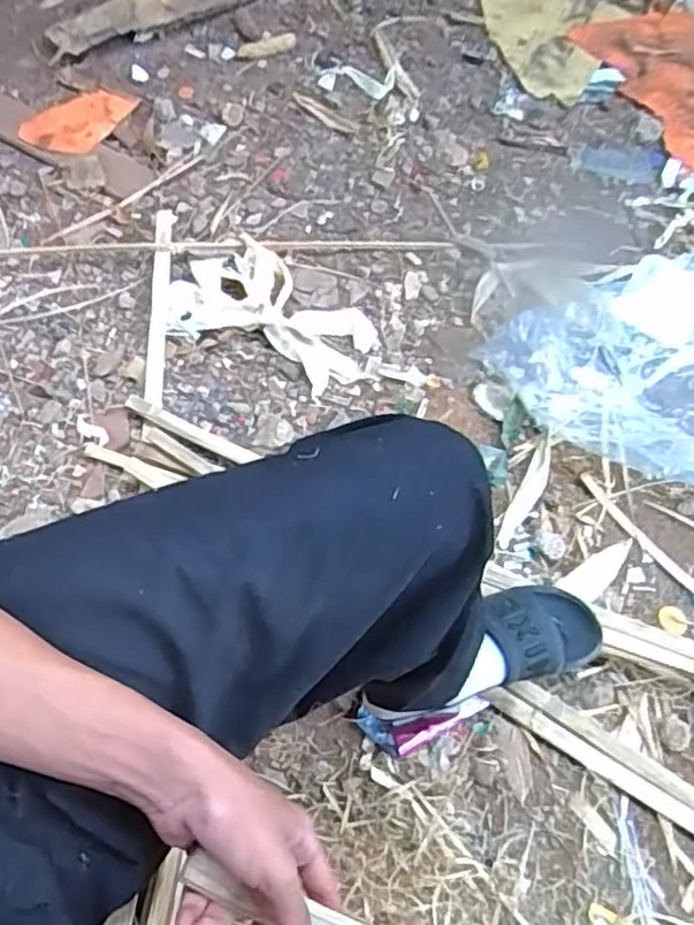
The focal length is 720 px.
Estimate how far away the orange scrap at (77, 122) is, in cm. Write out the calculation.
Opposite edges: (27, 144), (137, 99)
Physical span: about 21.7 cm
Apparent span = sqrt((137 - 27)^2 + (144 - 99)^2) = 119 px
Distance from the camera = focal length * physical span / apparent span = 720 * 21.7 / 119 = 131.3 cm
